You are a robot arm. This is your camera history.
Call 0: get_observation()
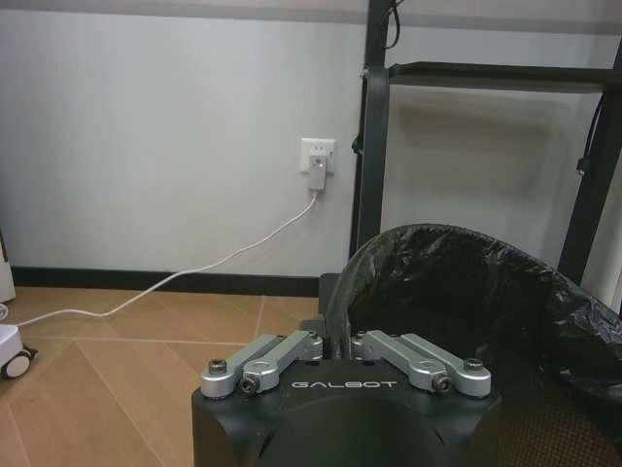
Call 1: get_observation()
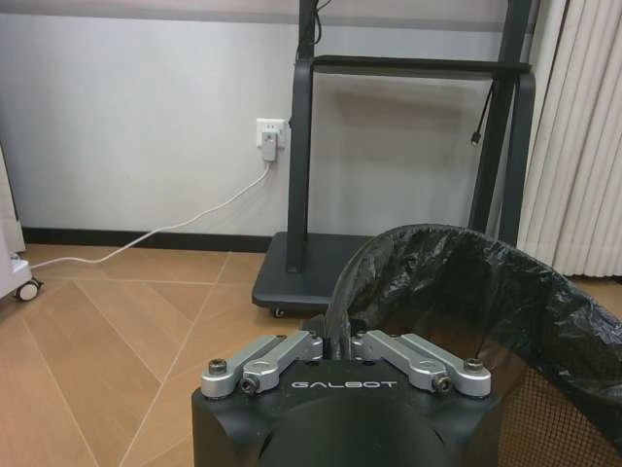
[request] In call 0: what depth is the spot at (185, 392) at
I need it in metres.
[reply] 0.710 meters
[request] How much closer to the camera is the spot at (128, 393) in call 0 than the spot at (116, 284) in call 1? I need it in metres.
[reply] 0.346 meters
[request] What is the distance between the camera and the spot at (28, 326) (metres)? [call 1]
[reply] 0.848 meters
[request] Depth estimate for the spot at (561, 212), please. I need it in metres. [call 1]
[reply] 1.089 meters
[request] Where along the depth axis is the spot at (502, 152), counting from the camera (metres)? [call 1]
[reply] 1.086 meters
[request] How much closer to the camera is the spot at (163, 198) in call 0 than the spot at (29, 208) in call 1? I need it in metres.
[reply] 0.256 meters
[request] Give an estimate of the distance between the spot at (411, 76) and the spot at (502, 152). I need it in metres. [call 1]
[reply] 0.352 meters
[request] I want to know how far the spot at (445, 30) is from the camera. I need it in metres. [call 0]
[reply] 0.862 meters
